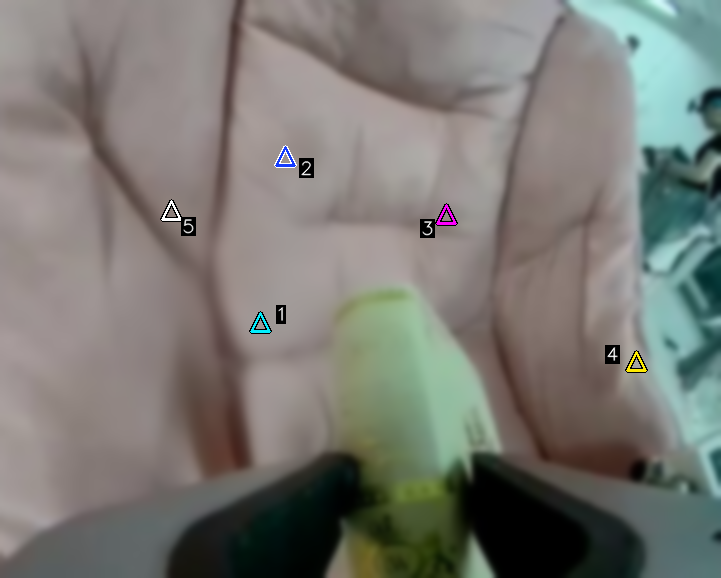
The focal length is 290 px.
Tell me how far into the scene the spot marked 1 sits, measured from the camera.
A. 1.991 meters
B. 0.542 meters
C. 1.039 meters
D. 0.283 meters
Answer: D
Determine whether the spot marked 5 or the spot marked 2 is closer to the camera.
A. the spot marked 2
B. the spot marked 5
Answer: B
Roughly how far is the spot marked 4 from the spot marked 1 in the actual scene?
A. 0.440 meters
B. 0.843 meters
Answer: A
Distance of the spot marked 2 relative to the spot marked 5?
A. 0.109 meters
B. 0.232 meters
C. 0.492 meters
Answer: A
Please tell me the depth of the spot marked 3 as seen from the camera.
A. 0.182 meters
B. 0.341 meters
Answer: B
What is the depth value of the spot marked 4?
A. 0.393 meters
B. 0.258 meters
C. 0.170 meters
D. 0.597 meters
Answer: B
